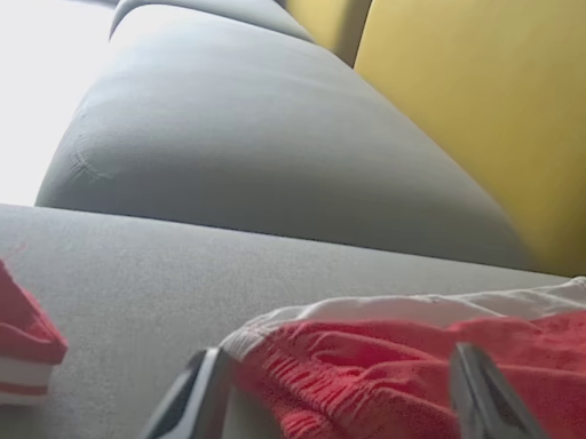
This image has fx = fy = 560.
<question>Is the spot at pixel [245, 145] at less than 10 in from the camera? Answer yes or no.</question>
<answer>no</answer>
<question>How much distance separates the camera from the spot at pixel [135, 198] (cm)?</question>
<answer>56.1 cm</answer>
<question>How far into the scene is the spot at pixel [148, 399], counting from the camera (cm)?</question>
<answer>23.2 cm</answer>
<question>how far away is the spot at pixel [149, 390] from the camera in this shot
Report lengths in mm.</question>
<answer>237 mm</answer>
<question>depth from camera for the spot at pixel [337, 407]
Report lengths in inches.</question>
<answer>7.4 in</answer>
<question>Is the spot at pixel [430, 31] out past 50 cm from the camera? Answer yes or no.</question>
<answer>yes</answer>
